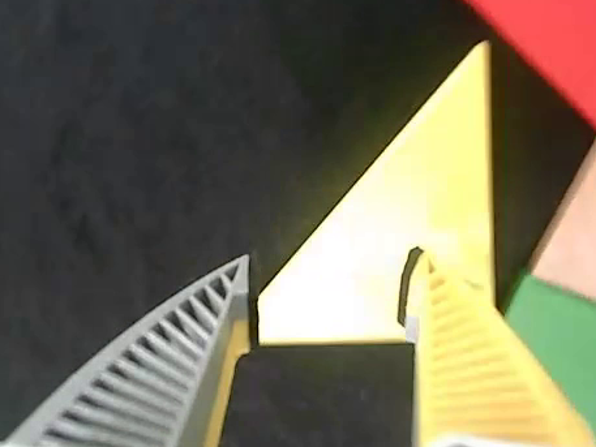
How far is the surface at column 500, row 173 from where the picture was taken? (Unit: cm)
Somewhere near 13.2 cm.

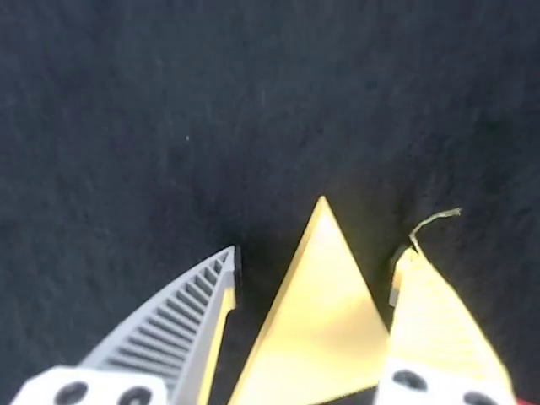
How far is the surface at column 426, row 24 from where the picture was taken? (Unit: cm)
Somewhere near 10.4 cm.

